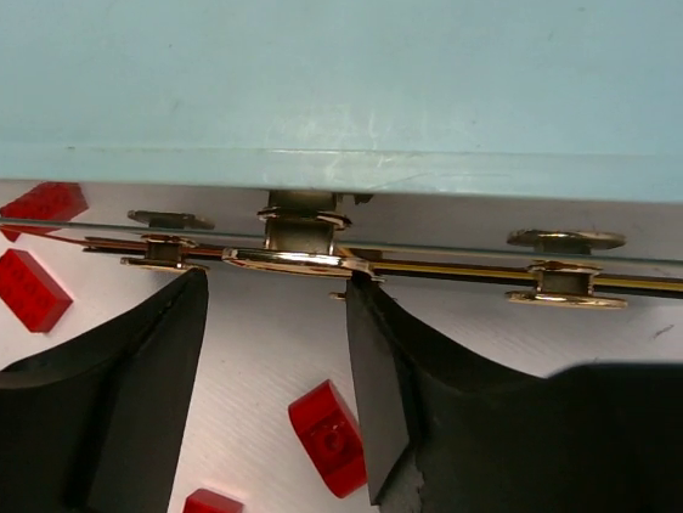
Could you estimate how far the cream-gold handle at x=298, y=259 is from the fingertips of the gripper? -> 3.9 centimetres
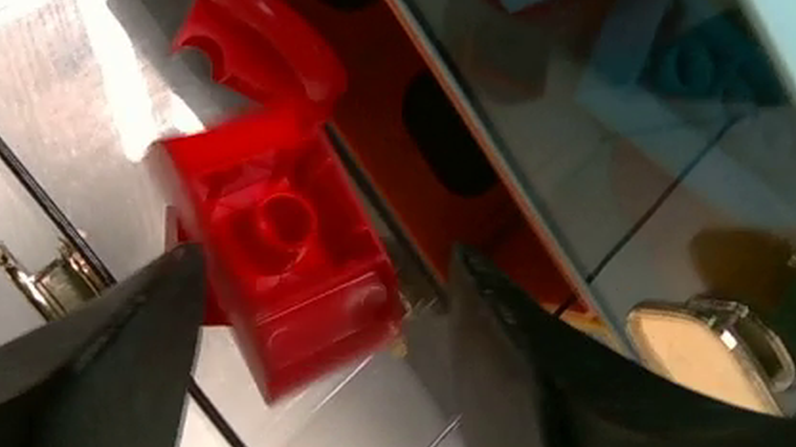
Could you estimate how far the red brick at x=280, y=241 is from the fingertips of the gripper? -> 1.2 centimetres
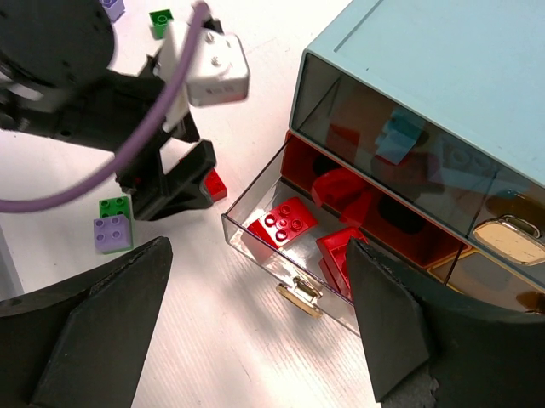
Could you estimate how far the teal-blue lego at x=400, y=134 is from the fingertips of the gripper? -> 11.7 centimetres
